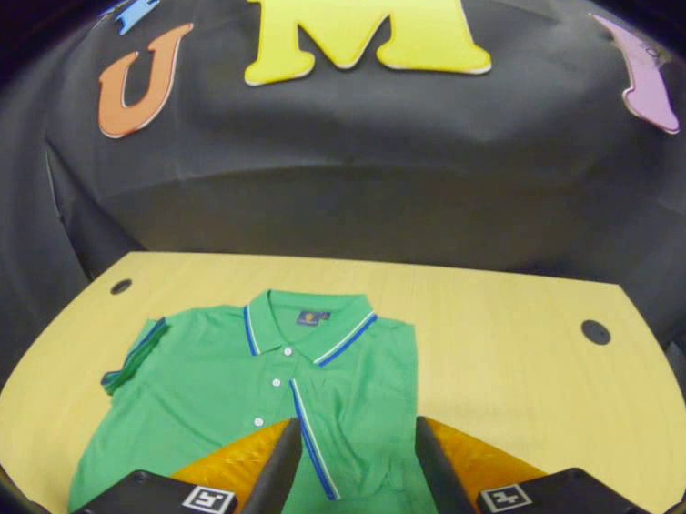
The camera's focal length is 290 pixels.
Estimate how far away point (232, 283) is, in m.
0.46
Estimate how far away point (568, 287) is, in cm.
41.9
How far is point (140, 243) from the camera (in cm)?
56.8
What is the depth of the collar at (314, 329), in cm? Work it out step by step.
Physical span ≈ 15.5 cm
Edge pixels: (245, 326), (363, 332)
Apparent span = sqrt((363 - 245)^2 + (332 - 326)^2) = 118 px
Distance from the camera = focal length * physical span / apparent span = 290 * 15.5 / 118 = 38.1 cm
